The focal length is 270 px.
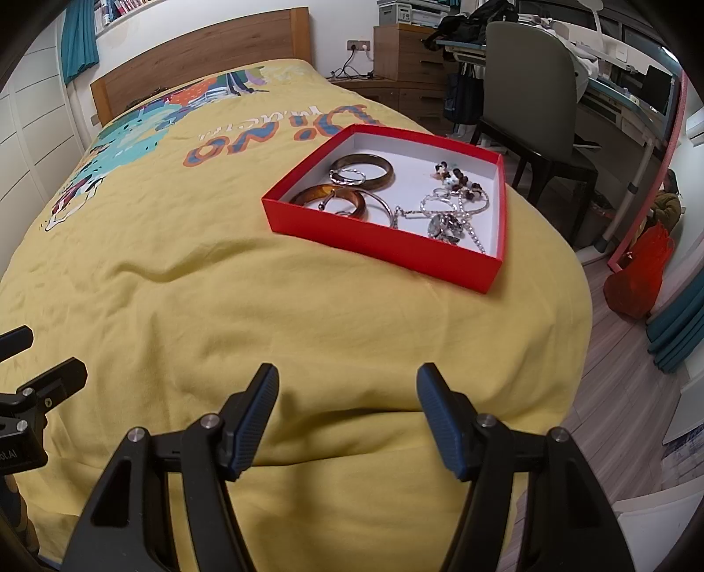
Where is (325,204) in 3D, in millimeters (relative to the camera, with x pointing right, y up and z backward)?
(-20, 84, -237)

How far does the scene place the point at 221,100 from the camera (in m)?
0.751

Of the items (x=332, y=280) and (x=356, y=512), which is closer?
(x=356, y=512)

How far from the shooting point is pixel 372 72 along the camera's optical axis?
1437 mm

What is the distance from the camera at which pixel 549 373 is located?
6.38 inches

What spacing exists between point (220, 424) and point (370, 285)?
0.144 m

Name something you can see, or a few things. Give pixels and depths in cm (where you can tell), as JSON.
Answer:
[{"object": "dark brown bangle", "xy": [374, 165]}, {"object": "grey chair", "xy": [533, 101], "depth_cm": 51.8}, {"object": "red bag", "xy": [638, 277]}, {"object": "wooden headboard", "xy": [198, 49]}, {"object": "beaded bracelet", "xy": [458, 176]}, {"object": "pendant", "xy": [447, 227], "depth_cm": 22.4}]

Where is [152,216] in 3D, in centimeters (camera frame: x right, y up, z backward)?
(-25.0, 10.3, -26.9)

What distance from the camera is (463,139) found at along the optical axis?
151.9 cm

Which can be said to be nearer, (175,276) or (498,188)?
(175,276)

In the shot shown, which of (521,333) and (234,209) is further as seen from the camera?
(234,209)

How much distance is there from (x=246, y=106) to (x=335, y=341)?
2.705ft

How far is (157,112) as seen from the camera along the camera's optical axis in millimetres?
863

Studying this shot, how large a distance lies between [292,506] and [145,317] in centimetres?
16.8

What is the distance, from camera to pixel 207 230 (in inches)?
9.56

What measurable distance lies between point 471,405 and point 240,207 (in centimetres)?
27.7

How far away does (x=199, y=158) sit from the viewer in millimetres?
368

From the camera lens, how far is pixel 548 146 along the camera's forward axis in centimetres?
57.0
